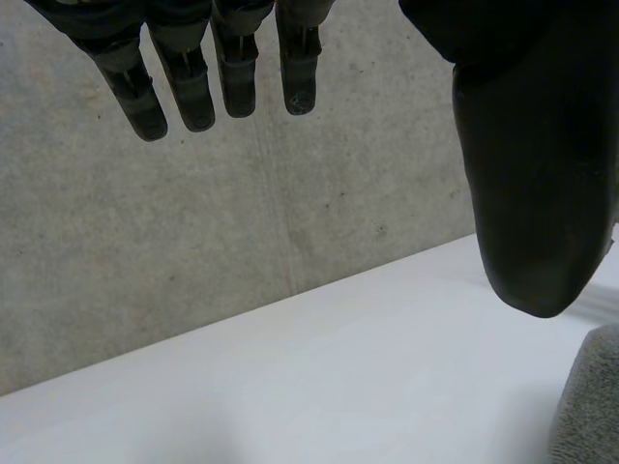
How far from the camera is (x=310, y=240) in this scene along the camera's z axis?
0.741 m

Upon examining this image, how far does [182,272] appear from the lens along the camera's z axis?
0.653 meters

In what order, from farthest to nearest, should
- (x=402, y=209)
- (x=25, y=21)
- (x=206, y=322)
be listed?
(x=402, y=209)
(x=206, y=322)
(x=25, y=21)

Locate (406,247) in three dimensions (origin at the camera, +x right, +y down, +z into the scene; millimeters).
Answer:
(211, 28, 834)

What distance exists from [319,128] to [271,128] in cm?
9.5

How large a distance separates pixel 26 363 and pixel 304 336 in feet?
1.413

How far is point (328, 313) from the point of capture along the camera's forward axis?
2.097ft

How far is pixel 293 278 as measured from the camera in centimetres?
73.7

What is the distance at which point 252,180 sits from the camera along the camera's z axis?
67.8 centimetres

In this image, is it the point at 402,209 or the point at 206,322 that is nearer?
the point at 206,322

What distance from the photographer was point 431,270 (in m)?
0.751

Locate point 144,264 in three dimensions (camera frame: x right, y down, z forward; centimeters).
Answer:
(-27.5, 4.8, 62.7)

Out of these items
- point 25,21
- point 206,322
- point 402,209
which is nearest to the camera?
point 25,21

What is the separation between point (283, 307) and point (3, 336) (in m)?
0.431

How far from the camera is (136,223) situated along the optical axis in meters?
0.613

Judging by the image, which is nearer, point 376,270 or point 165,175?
point 165,175

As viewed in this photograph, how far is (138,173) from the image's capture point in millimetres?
603

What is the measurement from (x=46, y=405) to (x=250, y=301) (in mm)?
334

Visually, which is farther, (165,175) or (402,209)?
(402,209)

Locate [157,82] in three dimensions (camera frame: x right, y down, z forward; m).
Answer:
(-0.241, -0.241, 0.594)

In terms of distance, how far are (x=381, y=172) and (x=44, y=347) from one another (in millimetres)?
667

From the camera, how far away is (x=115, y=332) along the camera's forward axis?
24.57 inches

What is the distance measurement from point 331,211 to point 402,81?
12.01 inches
